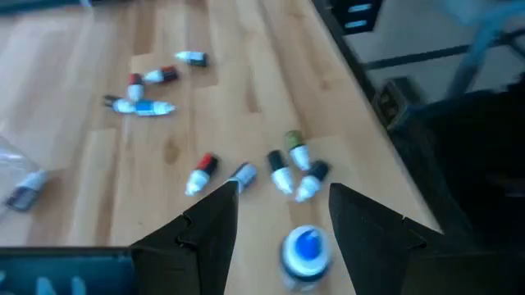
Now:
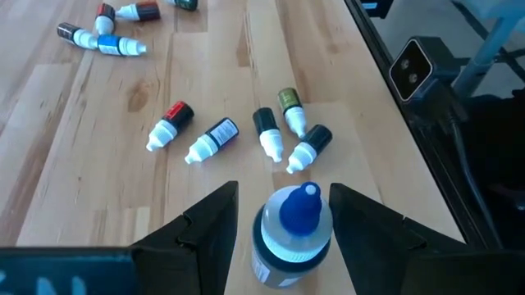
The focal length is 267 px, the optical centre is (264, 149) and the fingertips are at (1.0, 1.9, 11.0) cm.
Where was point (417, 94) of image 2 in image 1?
[396, 124]
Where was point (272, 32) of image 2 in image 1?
[273, 77]
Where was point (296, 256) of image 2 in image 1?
[309, 272]
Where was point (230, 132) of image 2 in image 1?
[250, 174]
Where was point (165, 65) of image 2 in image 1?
[188, 118]
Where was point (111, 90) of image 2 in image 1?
[150, 147]
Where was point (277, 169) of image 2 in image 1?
[290, 199]
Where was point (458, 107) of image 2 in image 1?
[431, 134]
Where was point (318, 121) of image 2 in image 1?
[319, 155]
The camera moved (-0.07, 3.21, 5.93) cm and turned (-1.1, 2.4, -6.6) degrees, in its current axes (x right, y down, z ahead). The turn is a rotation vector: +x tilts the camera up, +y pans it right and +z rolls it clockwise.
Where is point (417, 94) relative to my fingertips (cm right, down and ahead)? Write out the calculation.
Match in image 1: (396, 124)
Lens distortion: small
Without the rotation = (396, 124) rotated by (1.1, -2.4, 6.6) degrees = (385, 134)
Disparity in y = 134 - 94 = 40 px
Pixels from centre = 134 - 149 = -15 px
Depth = (focal length × move down - pixels from centre × move ahead) / disparity = (267 × 3.21 - (-15) × 5.93) / 40 = (857.07 - (-88.95)) / 40 = 946.02 / 40 = 23.7 cm
Right of the camera ≈ 13.8 cm
Down from the camera ≈ -4.9 cm
Offset = (right, down, depth) - fingertips = (13.8, -4.9, 23.7) - (1.0, 1.9, 11.0) = (12.8, -6.8, 12.7) cm
Would closing now pinch that exact spot? no
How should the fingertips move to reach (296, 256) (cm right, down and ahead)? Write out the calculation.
Match in image 1: (309, 272)
Lens distortion: small
Without the rotation = (309, 272) rotated by (1.1, -2.4, 6.6) degrees = (283, 269)
Disparity in x = 283 - 296 = -13 px
Pixels from centre = 283 - 264 = 19 px
Depth = (focal length × move right - pixels from centre × move ahead) / disparity = (267 × (-0.07) - 19 × 5.93) / (-13) = (-18.69 - 112.67) / (-13) = -131.36 / (-13) = 10.1 cm
Right of the camera = (x - centre x) × depth / focal length = (296 - 264) × 10.1 / 267 = 1.2 cm
Down from the camera = (y - centre y) × depth / focal length = (256 - 149) × 10.1 / 267 = 4.0 cm
Offset = (right, down, depth) - fingertips = (1.2, 4.0, 10.1) - (1.0, 1.9, 11.0) = (0.2, 2.1, -0.9) cm
Would closing now pinch that exact spot? no
